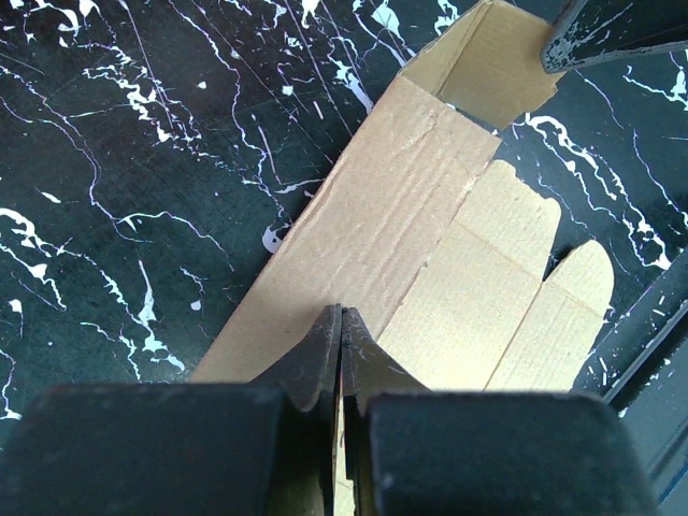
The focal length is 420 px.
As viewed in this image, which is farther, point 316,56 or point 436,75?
point 316,56

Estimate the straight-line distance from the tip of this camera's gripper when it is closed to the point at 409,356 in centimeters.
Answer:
11.5

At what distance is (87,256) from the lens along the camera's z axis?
0.23 meters

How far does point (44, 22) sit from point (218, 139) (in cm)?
11.0

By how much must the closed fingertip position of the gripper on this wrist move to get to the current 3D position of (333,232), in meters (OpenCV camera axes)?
(-0.002, -0.030, 0.006)

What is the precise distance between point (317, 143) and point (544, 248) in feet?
0.52

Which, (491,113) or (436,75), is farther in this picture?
(491,113)

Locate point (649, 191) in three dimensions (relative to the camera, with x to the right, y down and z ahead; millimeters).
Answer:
(215, -49, 293)

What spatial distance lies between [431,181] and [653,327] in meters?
0.24

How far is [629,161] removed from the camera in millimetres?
291

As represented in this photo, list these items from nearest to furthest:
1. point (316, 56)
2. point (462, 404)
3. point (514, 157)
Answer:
point (462, 404) → point (316, 56) → point (514, 157)

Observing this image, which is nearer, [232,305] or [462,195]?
[462,195]

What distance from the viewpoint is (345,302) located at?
0.15 m

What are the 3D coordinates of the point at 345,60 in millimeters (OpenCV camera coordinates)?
(0, -124, 256)

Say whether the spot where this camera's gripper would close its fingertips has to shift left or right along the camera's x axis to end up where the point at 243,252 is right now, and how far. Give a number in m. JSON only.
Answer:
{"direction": "left", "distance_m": 0.056}

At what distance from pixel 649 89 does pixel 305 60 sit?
0.806ft

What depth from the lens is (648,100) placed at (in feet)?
0.97

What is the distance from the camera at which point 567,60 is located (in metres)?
0.18

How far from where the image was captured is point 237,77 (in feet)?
0.80

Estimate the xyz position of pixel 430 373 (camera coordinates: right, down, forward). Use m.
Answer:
(0.051, 0.067, 0.253)

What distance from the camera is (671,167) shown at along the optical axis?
0.30 m

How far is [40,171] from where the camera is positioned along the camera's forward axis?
0.22 meters

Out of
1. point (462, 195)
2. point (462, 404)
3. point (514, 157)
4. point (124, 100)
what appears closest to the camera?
point (462, 404)

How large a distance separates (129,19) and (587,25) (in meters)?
0.23

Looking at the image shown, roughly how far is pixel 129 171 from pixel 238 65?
0.287 ft

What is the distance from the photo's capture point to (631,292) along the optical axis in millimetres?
286

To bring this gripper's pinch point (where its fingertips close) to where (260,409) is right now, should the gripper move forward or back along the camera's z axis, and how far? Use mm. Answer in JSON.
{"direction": "back", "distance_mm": 115}
